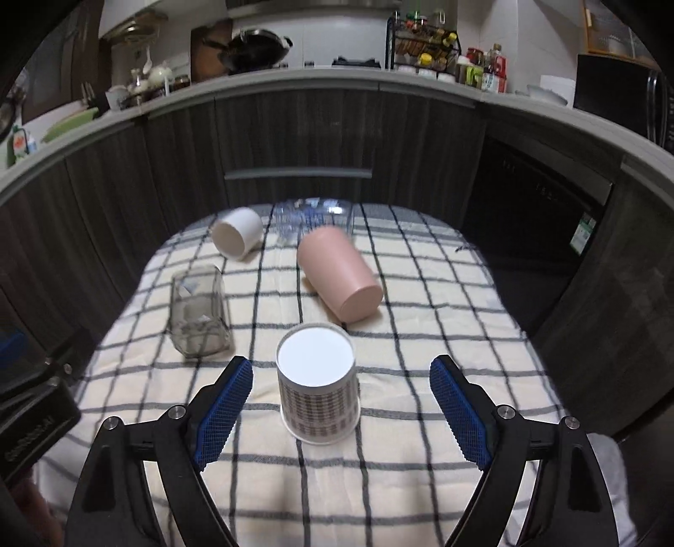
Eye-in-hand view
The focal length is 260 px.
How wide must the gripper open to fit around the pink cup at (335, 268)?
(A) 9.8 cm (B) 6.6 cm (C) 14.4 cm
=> B
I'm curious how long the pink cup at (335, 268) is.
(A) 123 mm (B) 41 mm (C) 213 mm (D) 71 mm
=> A
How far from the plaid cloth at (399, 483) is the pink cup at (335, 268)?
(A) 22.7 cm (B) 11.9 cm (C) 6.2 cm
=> A
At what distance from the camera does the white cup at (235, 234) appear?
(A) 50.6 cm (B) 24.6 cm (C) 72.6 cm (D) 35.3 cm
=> D
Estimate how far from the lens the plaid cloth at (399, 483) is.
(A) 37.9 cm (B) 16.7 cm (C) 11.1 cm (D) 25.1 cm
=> B
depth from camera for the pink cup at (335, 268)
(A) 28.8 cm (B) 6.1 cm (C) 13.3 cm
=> A
